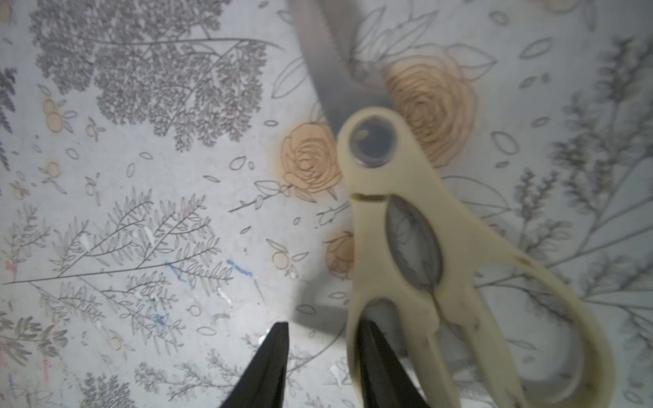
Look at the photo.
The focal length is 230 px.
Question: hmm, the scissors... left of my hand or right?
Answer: right

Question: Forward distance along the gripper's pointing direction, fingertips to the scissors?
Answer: 0.5 inches

